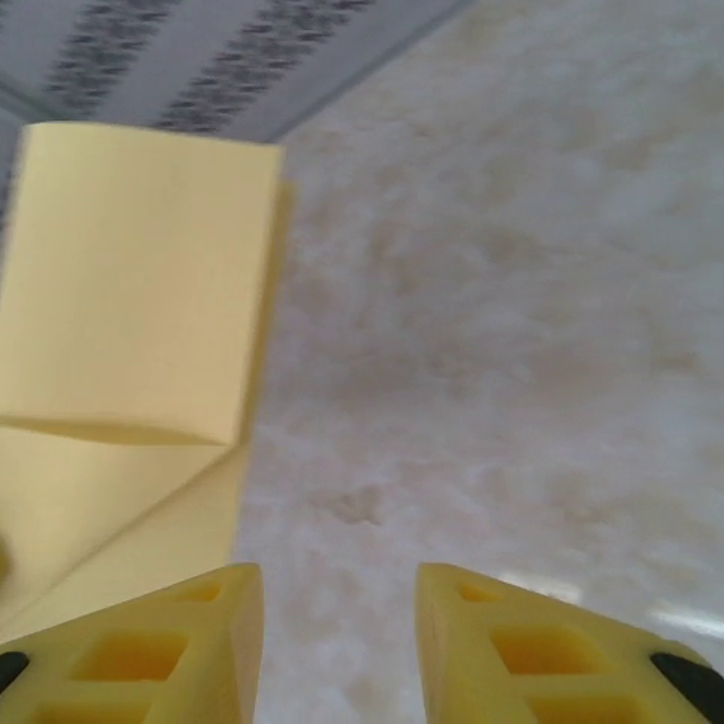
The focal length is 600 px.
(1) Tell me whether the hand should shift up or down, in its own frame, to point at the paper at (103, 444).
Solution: Down.
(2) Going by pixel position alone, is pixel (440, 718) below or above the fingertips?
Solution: Below.
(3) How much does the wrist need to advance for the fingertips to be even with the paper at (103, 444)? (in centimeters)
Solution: 8.1 cm.
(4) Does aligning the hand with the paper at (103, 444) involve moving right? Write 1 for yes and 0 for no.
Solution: 0
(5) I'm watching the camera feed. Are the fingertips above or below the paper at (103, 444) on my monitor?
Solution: Below.
